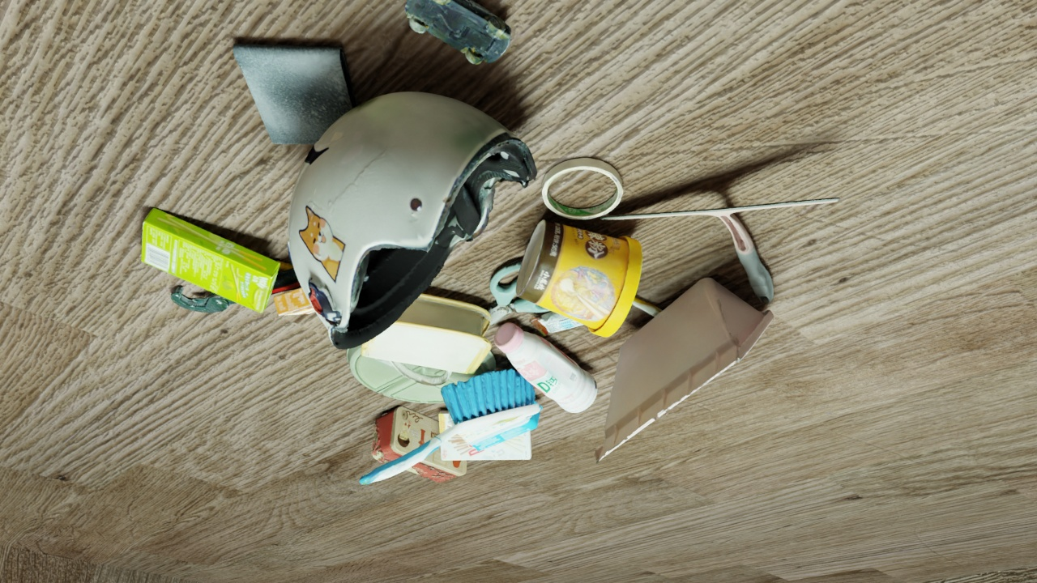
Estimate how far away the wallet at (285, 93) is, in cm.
70.2
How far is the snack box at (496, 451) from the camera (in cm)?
128.0
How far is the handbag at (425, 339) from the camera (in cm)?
101.8
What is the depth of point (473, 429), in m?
1.022
